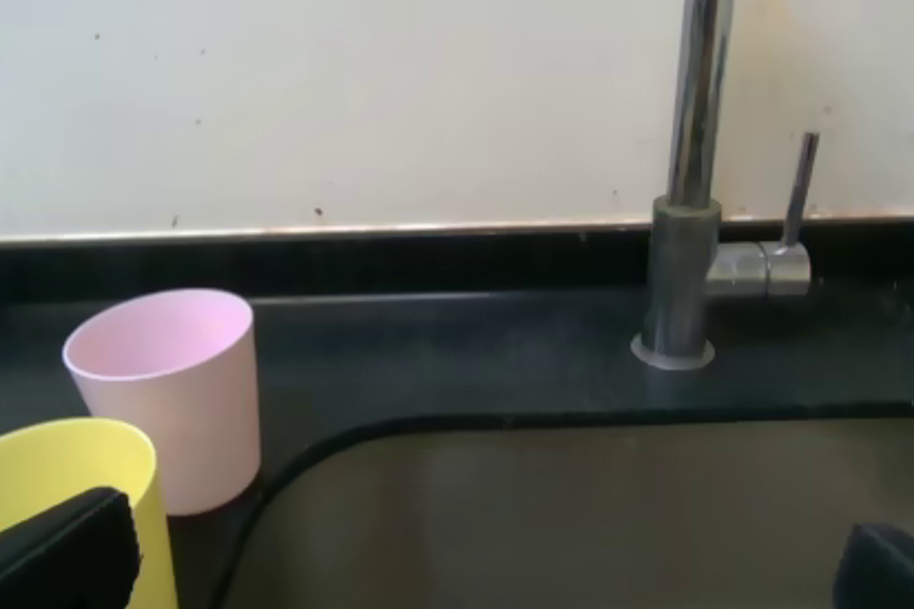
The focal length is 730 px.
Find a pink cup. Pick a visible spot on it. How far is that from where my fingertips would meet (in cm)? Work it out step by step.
Where the fingertips would meet: pixel (492, 506), depth: about 9.8 cm
Pink cup: pixel (195, 326), depth: about 33.1 cm
Ahead = object depth - fingertip depth = 33.1 - 9.8 = 23.3 cm
Right of the fingertips: about -13.5 cm
Down from the fingertips: about -1.3 cm
Total distance = sqrt(ahead^2 + right^2 + down^2) = sqrt(23.3^2 + (-13.5)^2 + (-1.3)^2) = 27.0 cm
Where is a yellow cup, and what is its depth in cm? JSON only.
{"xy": [38, 463], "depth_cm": 24.7}
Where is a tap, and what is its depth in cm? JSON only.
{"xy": [698, 269], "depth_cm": 35.5}
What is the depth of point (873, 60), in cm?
40.3
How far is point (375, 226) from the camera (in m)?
0.432
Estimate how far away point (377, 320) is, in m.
0.420
